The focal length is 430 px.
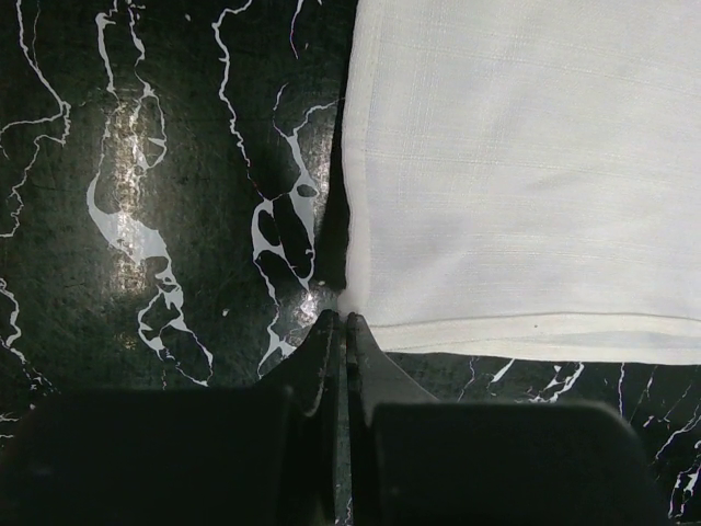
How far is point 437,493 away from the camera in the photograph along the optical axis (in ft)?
0.10

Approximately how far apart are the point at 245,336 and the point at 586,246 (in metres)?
0.16

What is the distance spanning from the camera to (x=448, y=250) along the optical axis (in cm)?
18.1

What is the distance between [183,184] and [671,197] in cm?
21.6

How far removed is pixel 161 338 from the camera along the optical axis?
165 mm

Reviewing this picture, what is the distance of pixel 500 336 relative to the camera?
0.20 meters

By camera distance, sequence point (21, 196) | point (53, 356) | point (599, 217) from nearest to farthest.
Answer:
1. point (21, 196)
2. point (53, 356)
3. point (599, 217)

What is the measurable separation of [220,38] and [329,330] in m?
0.10

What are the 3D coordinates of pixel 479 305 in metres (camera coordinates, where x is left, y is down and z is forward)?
(-0.058, 0.017, 0.195)

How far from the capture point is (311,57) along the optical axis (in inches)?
5.66

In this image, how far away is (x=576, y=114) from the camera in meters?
0.17

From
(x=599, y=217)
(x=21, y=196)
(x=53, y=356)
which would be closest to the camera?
(x=21, y=196)

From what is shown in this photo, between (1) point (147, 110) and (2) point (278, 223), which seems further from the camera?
(2) point (278, 223)

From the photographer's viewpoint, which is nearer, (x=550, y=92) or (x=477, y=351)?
(x=550, y=92)

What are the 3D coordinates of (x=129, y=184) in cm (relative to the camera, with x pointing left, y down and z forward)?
(7.5, -2.8, 14.4)

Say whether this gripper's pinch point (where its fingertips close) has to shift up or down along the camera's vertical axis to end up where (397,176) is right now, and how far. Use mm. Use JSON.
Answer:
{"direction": "up", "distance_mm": 54}

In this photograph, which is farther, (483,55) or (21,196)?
(483,55)

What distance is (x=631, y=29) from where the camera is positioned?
6.57 inches

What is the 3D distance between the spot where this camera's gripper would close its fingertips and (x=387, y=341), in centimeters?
4.6

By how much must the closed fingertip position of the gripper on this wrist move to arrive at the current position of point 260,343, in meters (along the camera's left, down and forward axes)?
(0.036, 0.012, 0.026)

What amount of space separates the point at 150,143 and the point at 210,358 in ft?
0.28

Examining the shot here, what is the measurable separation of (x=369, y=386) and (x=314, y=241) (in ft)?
0.30

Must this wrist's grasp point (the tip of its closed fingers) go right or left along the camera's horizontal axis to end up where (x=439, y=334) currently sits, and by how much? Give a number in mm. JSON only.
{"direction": "right", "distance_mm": 42}

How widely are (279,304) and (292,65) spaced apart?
0.289 feet

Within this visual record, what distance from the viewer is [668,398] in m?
0.25

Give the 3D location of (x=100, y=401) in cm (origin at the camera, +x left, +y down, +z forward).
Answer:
(2.0, 1.1, 3.4)

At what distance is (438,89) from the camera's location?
0.522 feet
